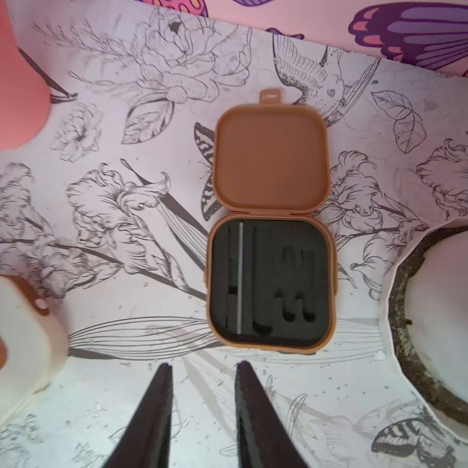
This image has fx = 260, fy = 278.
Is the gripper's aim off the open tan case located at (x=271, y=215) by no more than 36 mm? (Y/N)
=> N
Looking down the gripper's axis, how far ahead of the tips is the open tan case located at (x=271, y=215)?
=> around 15.6 cm
